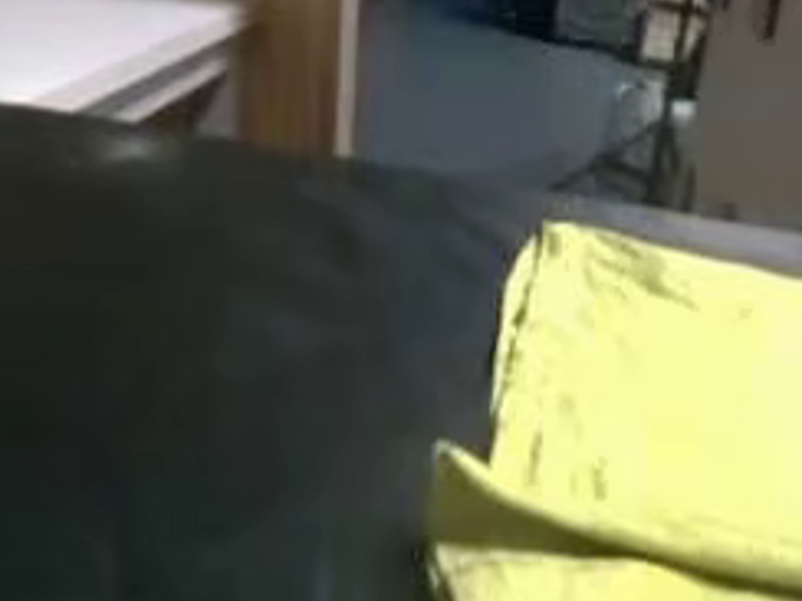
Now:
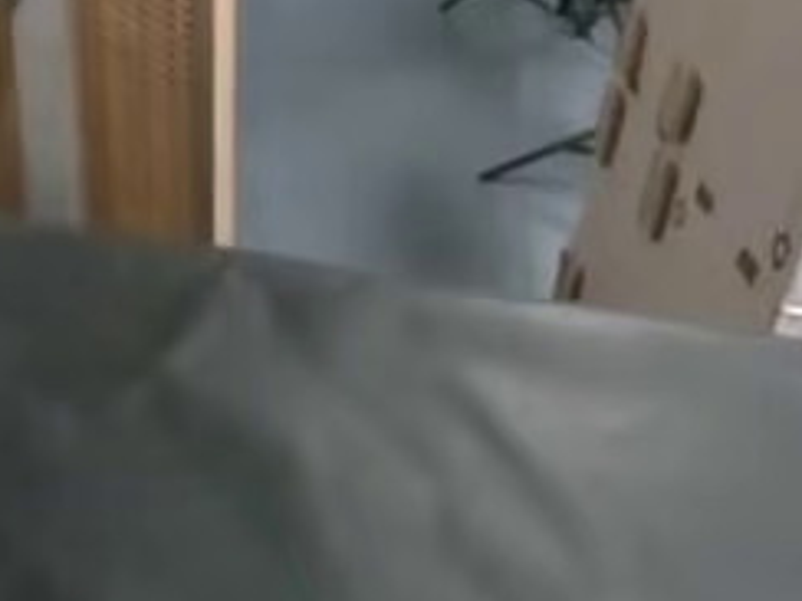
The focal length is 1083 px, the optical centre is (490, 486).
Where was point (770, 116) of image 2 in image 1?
[780, 220]
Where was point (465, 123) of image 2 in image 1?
hidden
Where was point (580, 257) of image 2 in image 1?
hidden
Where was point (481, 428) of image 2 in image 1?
[463, 220]
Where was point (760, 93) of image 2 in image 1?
[774, 205]
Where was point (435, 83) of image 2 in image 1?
hidden
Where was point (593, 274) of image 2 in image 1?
hidden
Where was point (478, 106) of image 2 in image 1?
hidden
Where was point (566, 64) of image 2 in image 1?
hidden
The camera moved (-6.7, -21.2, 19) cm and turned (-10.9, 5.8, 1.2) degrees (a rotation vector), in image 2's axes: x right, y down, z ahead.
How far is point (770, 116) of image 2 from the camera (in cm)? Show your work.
Same point in image 1: (780, 220)
Lens distortion: small
With the camera's turn undone = (780, 220) rotated by (10.9, -5.8, -1.2) degrees = (672, -9)
Parallax in y = -9 - 116 = -125 px
Pixels from centre = -9 - 486 = -495 px
Depth = (focal length * move down - pixels from centre * move ahead) / parallax = (1083 * (-21.2) - (-495) * 19) / (-125) = (-22959.6 - (-9405)) / (-125) = -13554.6 / (-125) = 108.4 cm
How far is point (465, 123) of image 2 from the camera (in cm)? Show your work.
Same point in image 1: hidden, so can't triangulate
Depth ~ 239.8 cm
